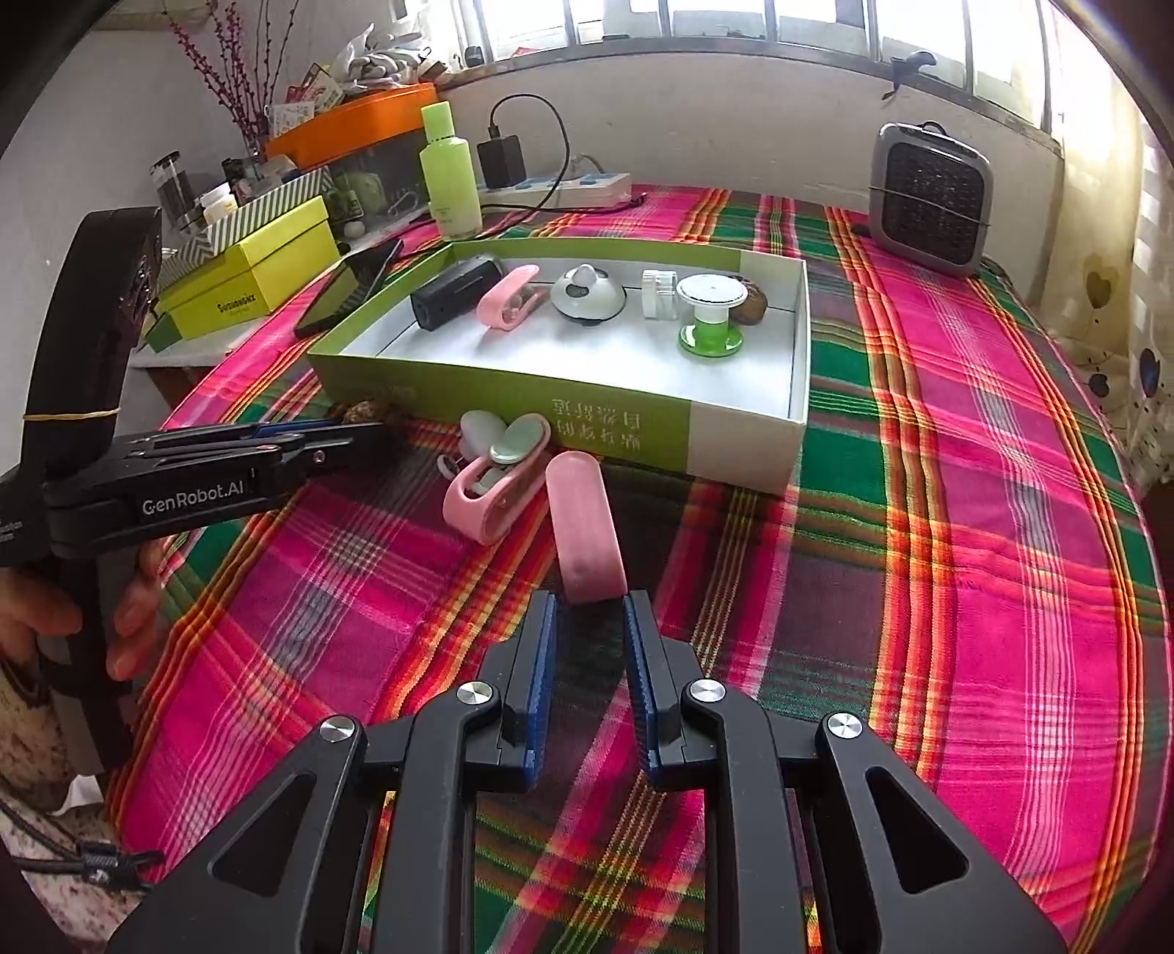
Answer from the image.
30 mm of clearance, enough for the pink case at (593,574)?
yes
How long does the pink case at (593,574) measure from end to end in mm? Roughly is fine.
approximately 48 mm
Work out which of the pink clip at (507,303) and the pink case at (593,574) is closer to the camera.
the pink case
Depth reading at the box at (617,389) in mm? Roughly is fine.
approximately 145 mm
